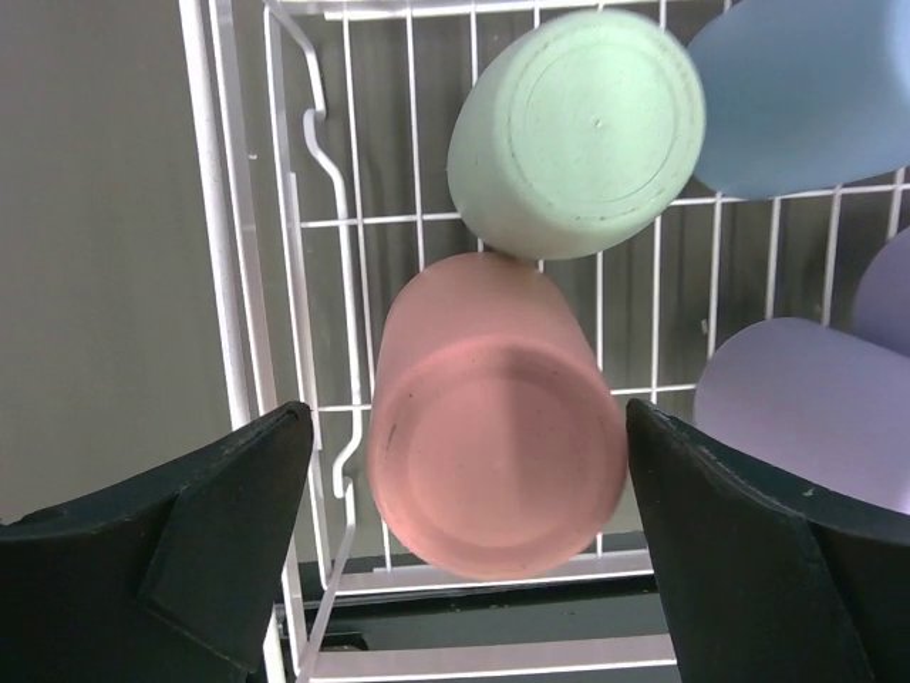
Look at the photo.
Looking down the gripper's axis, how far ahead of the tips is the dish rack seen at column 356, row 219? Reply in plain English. Only counting the approach direction, the dish rack seen at column 356, row 219 is forward of the fingertip plane by 14 cm.
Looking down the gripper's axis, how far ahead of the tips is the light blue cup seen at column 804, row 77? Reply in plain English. Only counting the approach direction, the light blue cup seen at column 804, row 77 is forward of the fingertip plane by 8 cm.
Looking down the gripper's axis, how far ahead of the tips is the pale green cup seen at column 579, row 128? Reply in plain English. Only counting the approach direction, the pale green cup seen at column 579, row 128 is forward of the fingertip plane by 5 cm.
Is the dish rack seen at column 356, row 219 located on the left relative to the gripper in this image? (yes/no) yes
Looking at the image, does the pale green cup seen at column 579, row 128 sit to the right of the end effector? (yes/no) yes
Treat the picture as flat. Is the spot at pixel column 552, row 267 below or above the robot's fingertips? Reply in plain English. The spot at pixel column 552, row 267 appears above the robot's fingertips in the picture.
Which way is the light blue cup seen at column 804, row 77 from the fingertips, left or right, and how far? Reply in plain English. The left-right offset of the light blue cup seen at column 804, row 77 with respect to the end effector is 9 cm to the right.
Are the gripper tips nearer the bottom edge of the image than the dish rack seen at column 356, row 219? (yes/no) Yes.
